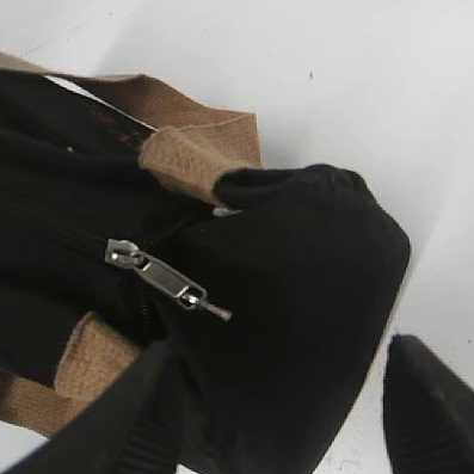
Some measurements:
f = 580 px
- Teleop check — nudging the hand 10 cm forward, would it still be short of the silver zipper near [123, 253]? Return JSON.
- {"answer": false}
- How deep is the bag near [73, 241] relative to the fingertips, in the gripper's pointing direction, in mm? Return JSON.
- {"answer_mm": 60}
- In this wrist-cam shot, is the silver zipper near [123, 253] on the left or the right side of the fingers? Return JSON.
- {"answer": "left"}
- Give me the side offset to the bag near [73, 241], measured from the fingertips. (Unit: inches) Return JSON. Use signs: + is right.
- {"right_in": -2.3}
